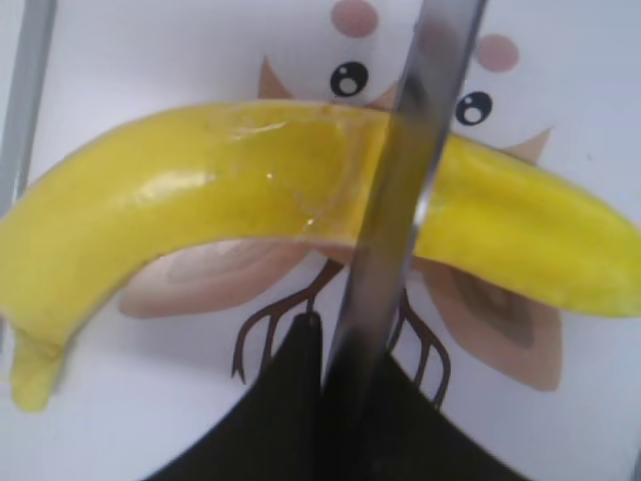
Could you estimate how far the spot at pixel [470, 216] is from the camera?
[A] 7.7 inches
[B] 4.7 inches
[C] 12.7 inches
B
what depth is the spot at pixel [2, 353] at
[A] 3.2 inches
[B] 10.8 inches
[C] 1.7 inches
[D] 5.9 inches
D
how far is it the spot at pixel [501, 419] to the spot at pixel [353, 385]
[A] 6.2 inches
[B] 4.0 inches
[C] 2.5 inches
B
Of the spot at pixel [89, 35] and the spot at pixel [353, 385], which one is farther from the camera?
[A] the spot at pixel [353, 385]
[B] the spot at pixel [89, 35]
B
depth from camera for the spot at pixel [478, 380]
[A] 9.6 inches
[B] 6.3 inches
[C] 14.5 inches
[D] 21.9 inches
B
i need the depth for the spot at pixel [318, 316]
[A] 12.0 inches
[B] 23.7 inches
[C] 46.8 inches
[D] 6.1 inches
D
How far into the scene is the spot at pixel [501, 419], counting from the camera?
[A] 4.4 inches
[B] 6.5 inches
B
